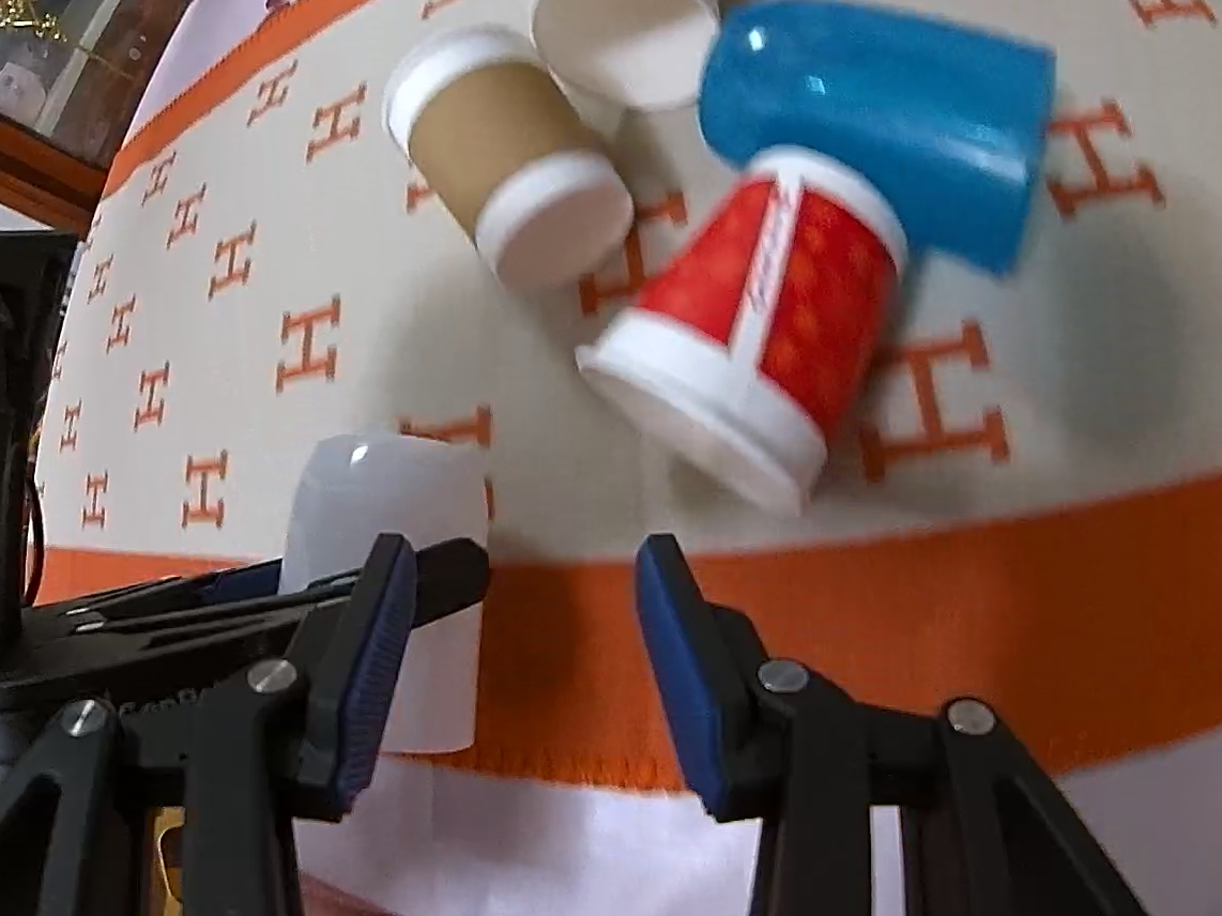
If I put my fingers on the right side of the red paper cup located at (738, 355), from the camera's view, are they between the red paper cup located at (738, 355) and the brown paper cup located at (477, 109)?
no
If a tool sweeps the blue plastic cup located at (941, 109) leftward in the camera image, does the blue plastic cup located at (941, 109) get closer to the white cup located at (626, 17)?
yes
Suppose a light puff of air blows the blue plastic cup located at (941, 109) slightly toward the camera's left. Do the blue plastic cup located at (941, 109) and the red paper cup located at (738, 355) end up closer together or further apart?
closer together
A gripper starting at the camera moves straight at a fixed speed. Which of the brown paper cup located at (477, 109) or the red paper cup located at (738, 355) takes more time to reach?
the brown paper cup
